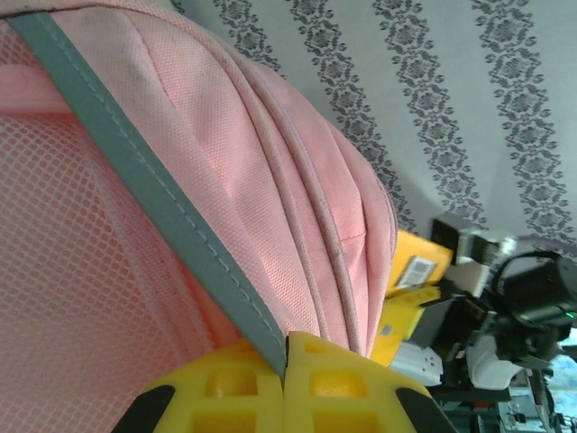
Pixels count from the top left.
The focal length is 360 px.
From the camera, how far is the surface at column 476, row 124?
About 0.629 m.

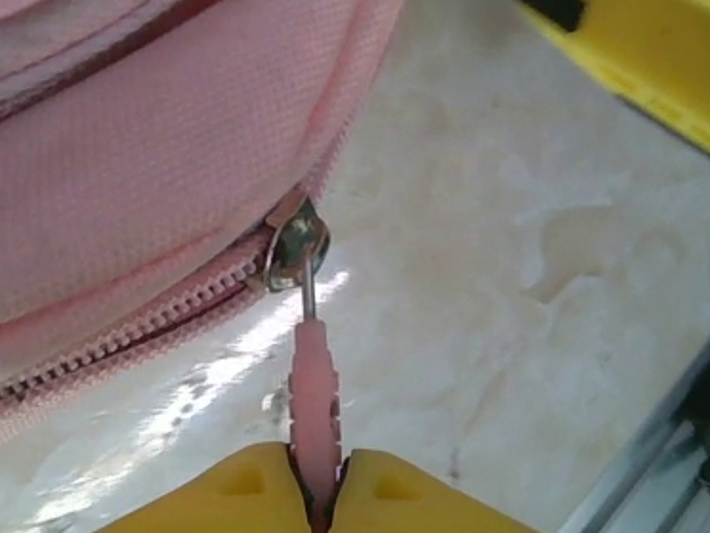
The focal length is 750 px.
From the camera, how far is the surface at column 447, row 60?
About 0.221 m.

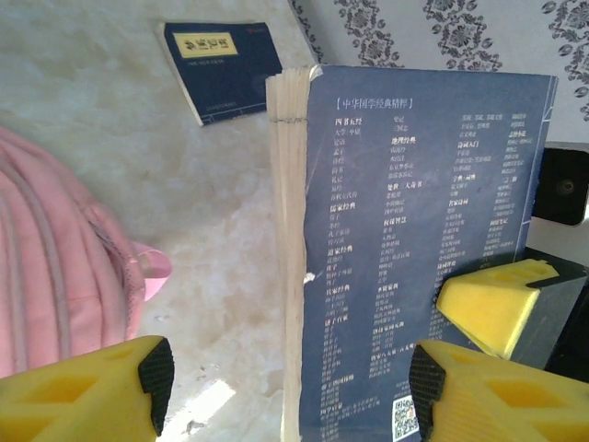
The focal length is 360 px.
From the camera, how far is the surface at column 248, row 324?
About 0.432 m.

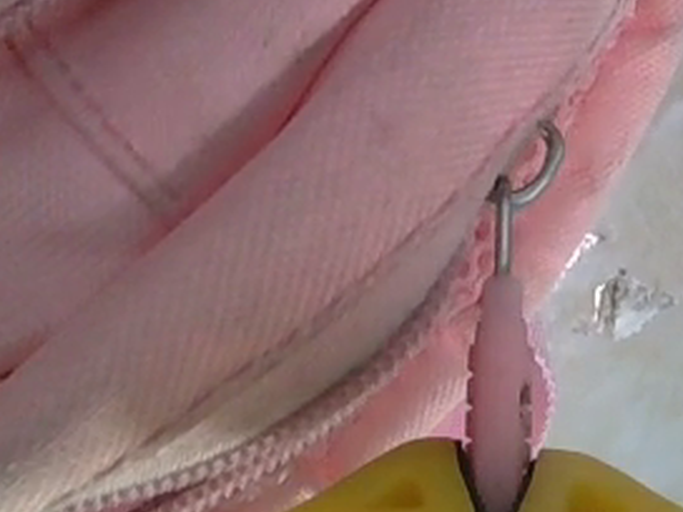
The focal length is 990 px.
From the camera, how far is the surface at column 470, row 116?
About 0.110 m.

